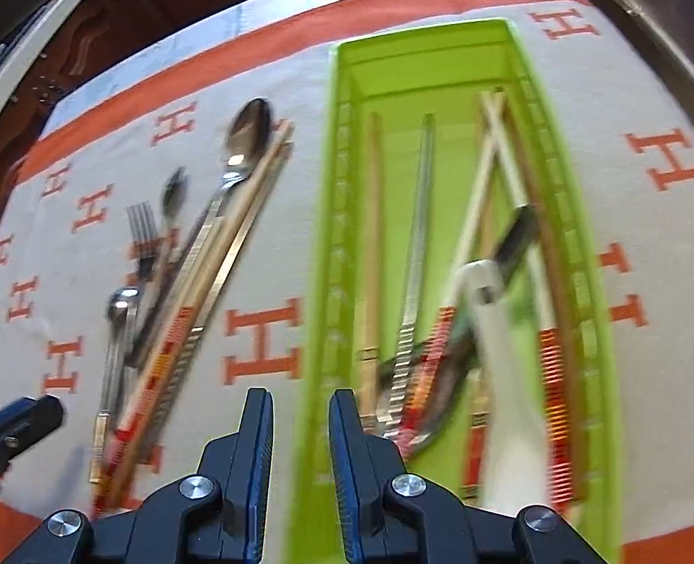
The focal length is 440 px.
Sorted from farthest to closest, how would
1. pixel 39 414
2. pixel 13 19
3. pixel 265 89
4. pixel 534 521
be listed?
1. pixel 13 19
2. pixel 265 89
3. pixel 39 414
4. pixel 534 521

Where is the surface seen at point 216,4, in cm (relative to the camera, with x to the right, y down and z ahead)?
(-29.7, -68.8, 87.0)

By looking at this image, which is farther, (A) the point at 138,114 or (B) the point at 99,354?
(A) the point at 138,114

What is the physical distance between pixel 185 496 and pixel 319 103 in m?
0.289

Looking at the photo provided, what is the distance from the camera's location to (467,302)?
0.172m

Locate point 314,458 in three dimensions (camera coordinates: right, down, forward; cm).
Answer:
(-1.1, 6.7, 15.5)

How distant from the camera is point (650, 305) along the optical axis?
174 millimetres

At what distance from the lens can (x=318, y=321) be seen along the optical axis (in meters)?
0.172

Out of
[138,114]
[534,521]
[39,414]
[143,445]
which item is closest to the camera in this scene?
[534,521]

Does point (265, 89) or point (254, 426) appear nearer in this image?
point (254, 426)

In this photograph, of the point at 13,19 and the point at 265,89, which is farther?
the point at 13,19

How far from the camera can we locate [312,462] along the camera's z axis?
0.153 meters

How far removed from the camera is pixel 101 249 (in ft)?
1.013

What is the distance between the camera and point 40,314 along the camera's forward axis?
30.4 centimetres

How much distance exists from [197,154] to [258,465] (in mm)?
291

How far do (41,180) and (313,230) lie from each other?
389 mm

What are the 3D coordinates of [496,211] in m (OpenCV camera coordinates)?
(0.080, -0.038, 0.220)

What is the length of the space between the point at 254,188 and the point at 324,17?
8.37 inches

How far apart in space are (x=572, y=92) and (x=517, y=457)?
0.228m

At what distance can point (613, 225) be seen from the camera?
197 millimetres

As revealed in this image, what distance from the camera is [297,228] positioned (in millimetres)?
255

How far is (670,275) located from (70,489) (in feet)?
1.242

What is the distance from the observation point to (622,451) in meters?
0.152
